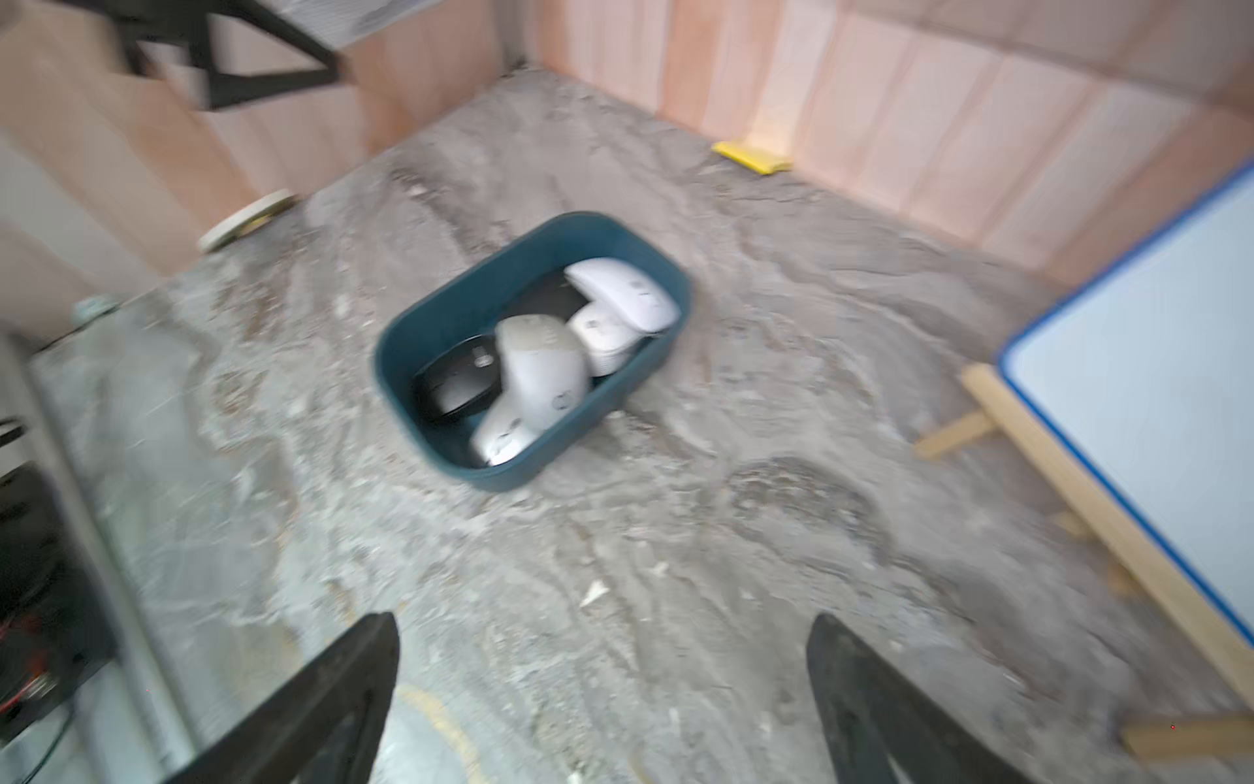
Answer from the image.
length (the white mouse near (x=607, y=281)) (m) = 0.104
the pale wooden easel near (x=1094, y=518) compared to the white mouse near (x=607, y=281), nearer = pale wooden easel
